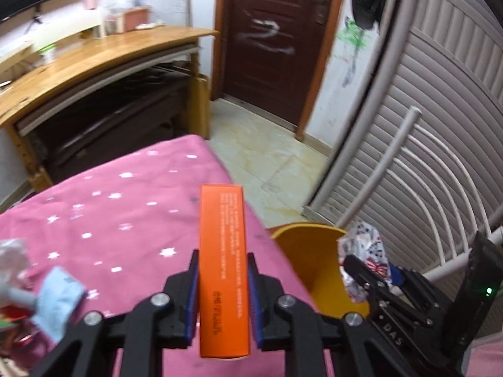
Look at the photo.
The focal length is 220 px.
The long orange box has a width of 0.022 m.
Of the long orange box and the pale blue packet, nearest the camera position is the long orange box.
